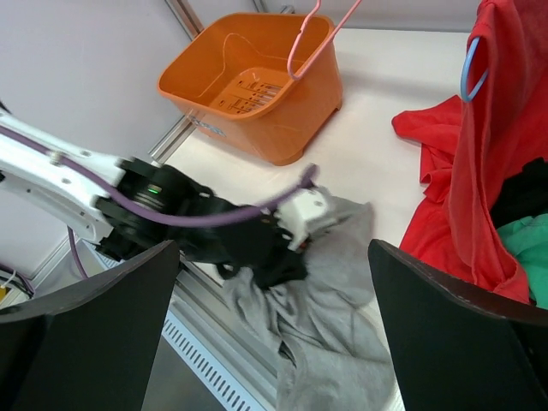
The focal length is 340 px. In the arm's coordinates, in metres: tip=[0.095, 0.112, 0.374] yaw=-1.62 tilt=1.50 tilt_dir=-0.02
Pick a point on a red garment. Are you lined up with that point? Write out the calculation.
Red garment: pixel (467, 160)
Spot straight below the gripper: (382, 371)
Offset right in the picture ≈ 0.125 m
Offset up in the picture ≈ 0.131 m
Picture right, in the arm's axes = (cos(yaw), sin(yaw)) = (cos(-1.62), sin(-1.62)) = (-0.049, -0.999)
Picture up, in the arm's axes = (-sin(yaw), cos(yaw)) = (0.999, -0.049)
Move = offset right × picture right + offset up × picture up = 0.125 × (-0.049, -0.999) + 0.131 × (0.999, -0.049) = (0.125, -0.131) m
Target = tip + move = (0.095, 0.112) + (0.125, -0.131) = (0.220, -0.019) m
Length of the move = √(0.125² + (-0.131)²) = 0.181 m
Lined up (within 0.02 m)? 0.181 ≥ 0.02, so no
